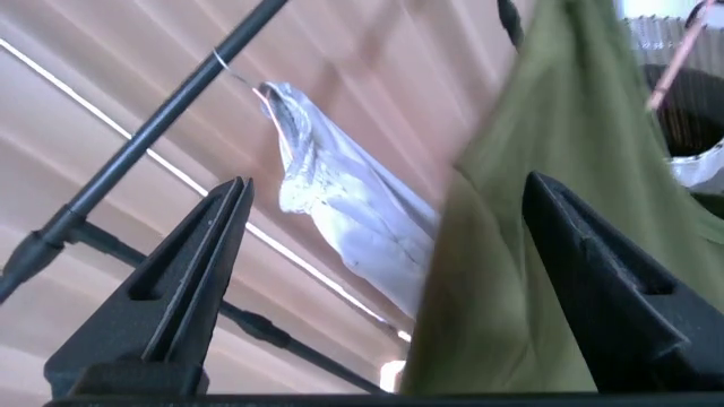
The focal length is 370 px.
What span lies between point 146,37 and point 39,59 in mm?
151

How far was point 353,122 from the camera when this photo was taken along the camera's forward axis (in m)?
0.892

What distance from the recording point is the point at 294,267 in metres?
0.902

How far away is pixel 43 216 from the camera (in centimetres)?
58.0

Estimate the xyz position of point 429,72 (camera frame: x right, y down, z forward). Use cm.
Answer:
(18.7, -34.4, 96.7)

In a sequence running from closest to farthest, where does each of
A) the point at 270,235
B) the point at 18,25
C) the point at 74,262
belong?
1. the point at 18,25
2. the point at 74,262
3. the point at 270,235

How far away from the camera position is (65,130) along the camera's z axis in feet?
1.920

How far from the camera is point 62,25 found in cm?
53.4

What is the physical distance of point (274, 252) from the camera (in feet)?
2.825

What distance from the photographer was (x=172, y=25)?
2.050ft

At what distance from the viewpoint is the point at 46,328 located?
640 mm

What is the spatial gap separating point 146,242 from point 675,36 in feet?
4.702

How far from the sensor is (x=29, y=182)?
561 mm

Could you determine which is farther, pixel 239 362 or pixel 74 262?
pixel 239 362

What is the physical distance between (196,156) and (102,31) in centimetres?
23.9

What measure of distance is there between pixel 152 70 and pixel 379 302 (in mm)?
821

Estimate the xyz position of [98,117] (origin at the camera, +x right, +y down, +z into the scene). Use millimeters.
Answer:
(-425, -142, 599)

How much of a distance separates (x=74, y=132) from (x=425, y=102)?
772 mm

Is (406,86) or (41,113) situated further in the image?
(406,86)

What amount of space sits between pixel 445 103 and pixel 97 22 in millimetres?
795

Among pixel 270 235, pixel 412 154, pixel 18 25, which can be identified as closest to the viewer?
pixel 18 25

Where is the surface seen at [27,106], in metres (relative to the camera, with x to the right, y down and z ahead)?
(-0.498, -0.146, 0.551)
